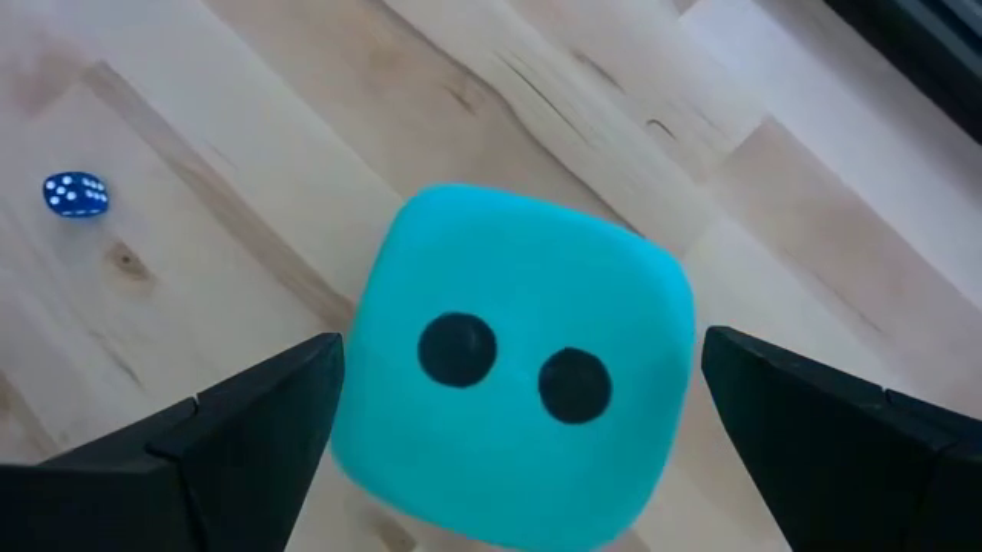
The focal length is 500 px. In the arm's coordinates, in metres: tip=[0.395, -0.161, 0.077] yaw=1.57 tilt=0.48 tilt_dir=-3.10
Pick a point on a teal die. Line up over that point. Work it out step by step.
Teal die: at (523, 336)
Spot straight below the gripper: (534, 356)
Offset right in the image ≈ -0.003 m
Offset up in the image ≈ 0.005 m
Image right, in the arm's axes = (cos(yaw), sin(yaw)) = (cos(1.57), sin(1.57)) = (0.001, 1.000)
Image up, in the arm's axes = (-sin(yaw), cos(yaw)) = (-1.000, 0.001)
Move = offset right × image right + offset up × image up = -0.003 × (0.001, 1.000) + 0.005 × (-1.000, 0.001) = (-0.005, -0.003) m
Goal = tip + move = (0.395, -0.161) + (-0.005, -0.003) = (0.390, -0.164) m
Length of the move = √((-0.005)² + (-0.003)²) = 0.006 m
Lined up already (within 0.02 m)? 0.006 < 0.02, so yes
